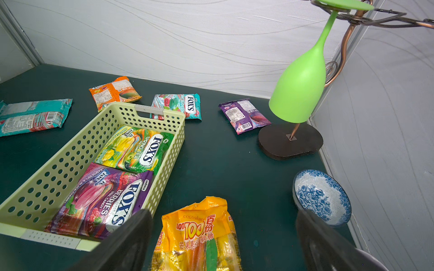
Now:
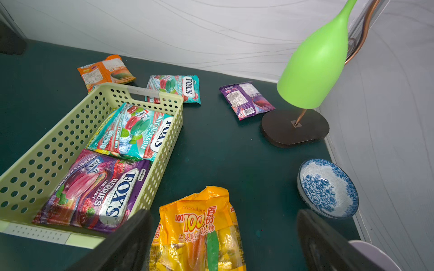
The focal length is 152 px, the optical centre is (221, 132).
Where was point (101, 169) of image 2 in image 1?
[108, 181]
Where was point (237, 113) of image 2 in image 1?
[235, 128]
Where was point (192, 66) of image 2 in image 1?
[194, 85]
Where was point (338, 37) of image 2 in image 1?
[317, 63]
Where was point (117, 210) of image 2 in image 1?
[122, 218]
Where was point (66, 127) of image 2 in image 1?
[79, 142]
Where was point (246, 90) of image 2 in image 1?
[244, 107]
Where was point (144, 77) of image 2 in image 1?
[149, 96]
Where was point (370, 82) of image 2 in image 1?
[357, 98]
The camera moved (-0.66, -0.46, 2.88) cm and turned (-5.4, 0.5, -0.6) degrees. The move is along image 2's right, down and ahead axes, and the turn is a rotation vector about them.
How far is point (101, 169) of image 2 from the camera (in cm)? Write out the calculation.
Same point in image 1: (108, 181)
Lens distortion: small
Corrected for the turn = (108, 181) rotated by (5.4, -0.5, 0.6) degrees = (108, 165)
Parallax in x = 108 - 101 = 7 px, too small to triangulate
Depth by eye ≈ 31.2 cm
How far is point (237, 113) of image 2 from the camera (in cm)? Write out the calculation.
Same point in image 1: (235, 128)
Lens distortion: small
Corrected for the turn = (235, 128) rotated by (5.4, -0.5, 0.6) degrees = (234, 114)
Parallax in x = 234 - 237 = -3 px, too small to triangulate
Depth by eye ≈ 47.2 cm
